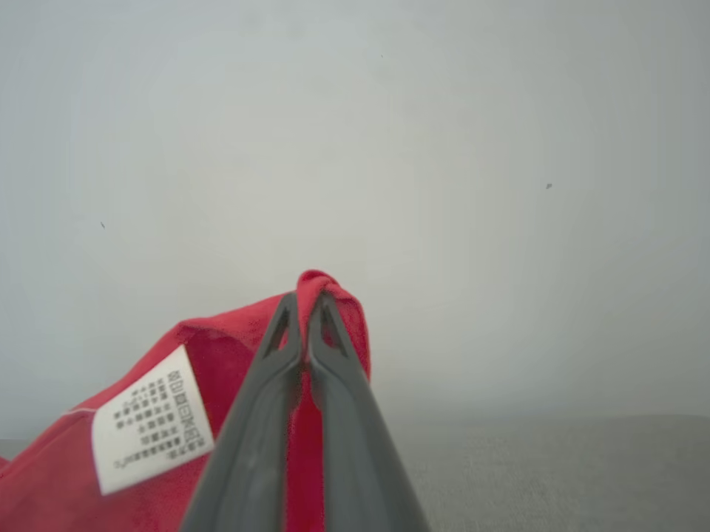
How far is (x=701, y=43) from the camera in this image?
1.300ft

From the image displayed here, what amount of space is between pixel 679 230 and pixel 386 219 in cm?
34.6

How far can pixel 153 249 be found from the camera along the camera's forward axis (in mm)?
486

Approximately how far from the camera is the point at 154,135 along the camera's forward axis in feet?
1.445

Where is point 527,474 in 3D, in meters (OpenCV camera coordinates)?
(0.146, 0.178, 0.322)

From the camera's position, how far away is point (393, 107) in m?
0.425

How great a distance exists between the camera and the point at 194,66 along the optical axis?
415 mm

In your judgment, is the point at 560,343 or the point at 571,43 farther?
the point at 560,343

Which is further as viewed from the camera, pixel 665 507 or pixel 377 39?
pixel 377 39

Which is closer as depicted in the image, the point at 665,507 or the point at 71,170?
the point at 665,507

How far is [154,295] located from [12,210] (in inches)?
9.79

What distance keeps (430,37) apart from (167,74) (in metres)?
0.311

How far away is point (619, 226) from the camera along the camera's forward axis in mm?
458

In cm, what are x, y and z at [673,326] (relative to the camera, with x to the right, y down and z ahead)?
(40.5, 7.8, 49.2)

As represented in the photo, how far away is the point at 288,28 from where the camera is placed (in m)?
0.401

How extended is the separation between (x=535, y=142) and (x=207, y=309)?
0.472 metres

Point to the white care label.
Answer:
(154,420)

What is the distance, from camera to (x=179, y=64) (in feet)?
1.359
